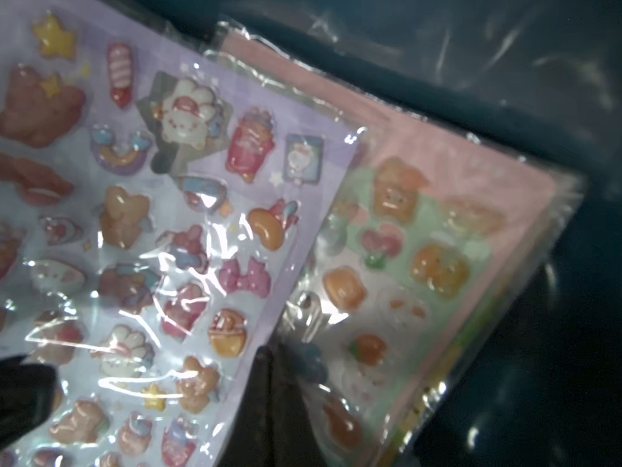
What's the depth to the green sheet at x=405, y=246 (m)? The green sheet at x=405, y=246 sits about 0.080 meters away.
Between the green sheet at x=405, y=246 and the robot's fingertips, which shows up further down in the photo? In the photo, the robot's fingertips appear further down.
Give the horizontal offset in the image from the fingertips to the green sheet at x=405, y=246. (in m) 0.035 meters to the right, more or less.
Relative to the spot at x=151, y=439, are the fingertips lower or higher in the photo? The fingertips are higher in the photo.
